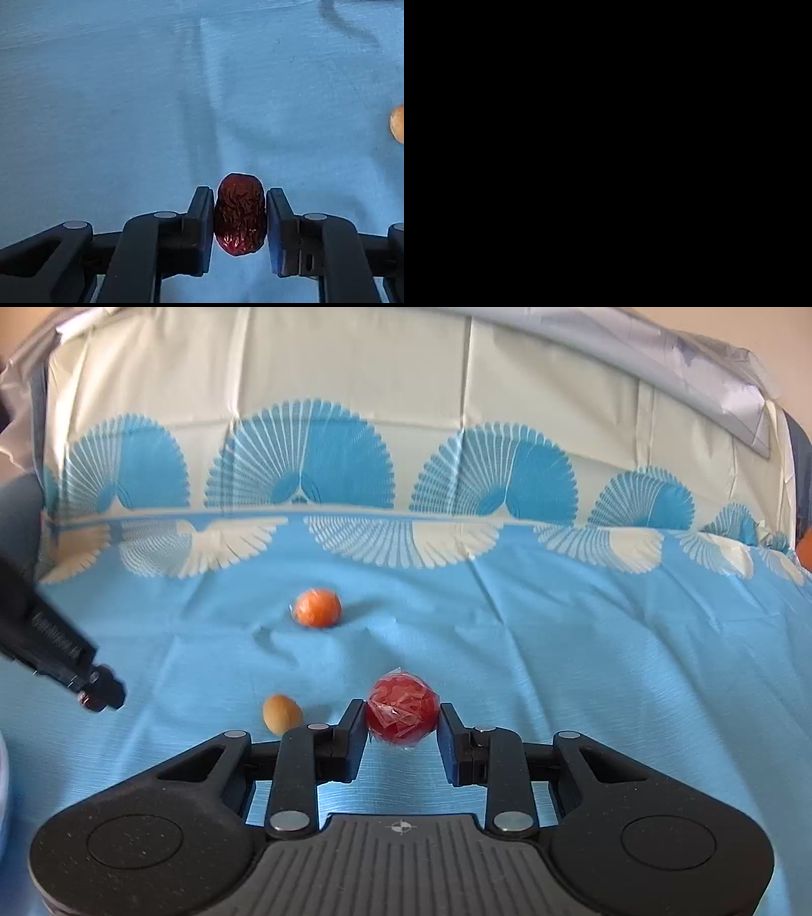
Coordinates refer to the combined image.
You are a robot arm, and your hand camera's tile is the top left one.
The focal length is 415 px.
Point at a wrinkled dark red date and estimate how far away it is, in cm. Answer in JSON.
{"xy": [240, 219], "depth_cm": 13.9}
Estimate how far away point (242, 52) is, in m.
0.285
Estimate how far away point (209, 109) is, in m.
0.266
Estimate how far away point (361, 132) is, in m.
0.264
